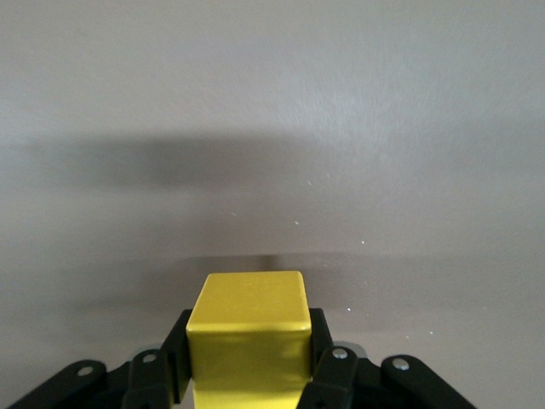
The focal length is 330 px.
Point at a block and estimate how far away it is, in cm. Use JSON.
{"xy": [249, 328], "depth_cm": 12.8}
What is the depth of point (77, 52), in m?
0.185
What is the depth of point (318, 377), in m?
0.103
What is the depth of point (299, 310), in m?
0.138
